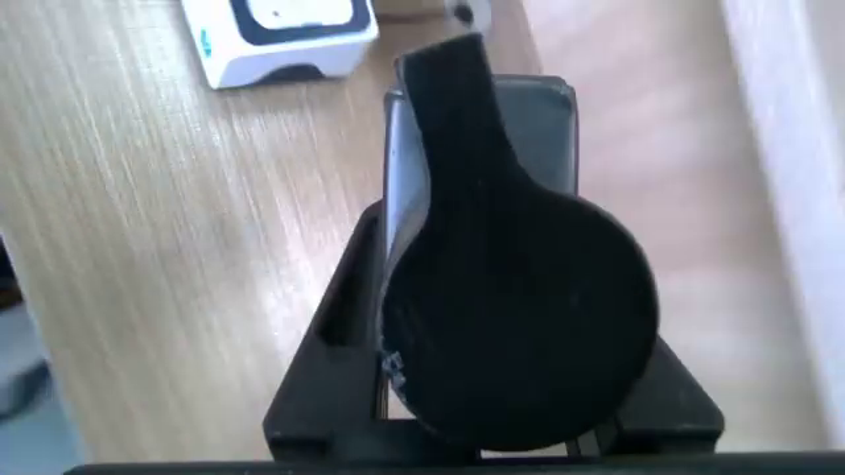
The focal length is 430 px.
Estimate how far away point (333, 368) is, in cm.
7.7
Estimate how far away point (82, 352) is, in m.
0.260
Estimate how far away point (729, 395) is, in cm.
42.1
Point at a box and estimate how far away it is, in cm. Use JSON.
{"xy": [266, 40], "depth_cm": 27.7}
